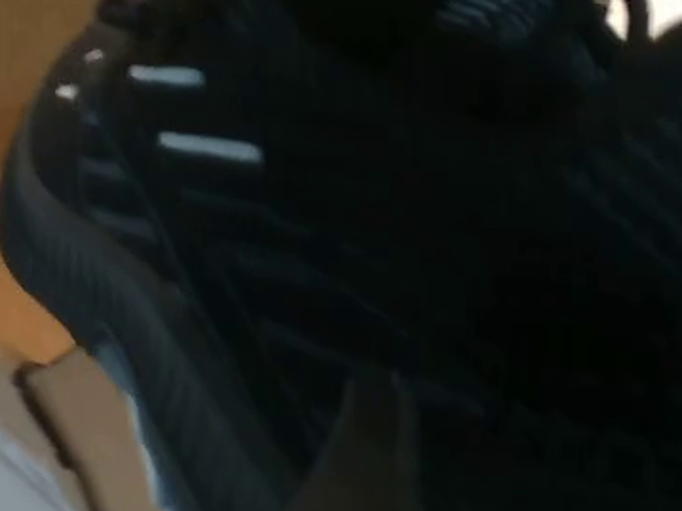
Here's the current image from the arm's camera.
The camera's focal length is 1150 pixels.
In this picture, how far from the camera is the spot at pixel (504, 48)? Measure in m. Use a full sentence. From the look of it, the spot at pixel (504, 48) is 0.187 meters from the camera.
Which of the spot at pixel (95, 510) and the spot at pixel (54, 52) is at the greater distance from the camera? Use a full sentence. Between the spot at pixel (95, 510) and the spot at pixel (54, 52), the more distant from the lens is the spot at pixel (54, 52).
Distance, the spot at pixel (95, 510) to the spot at pixel (251, 361)? Measure in m. Use a full sentence. The estimated distance from the spot at pixel (251, 361) to the spot at pixel (95, 510) is 0.249 meters.
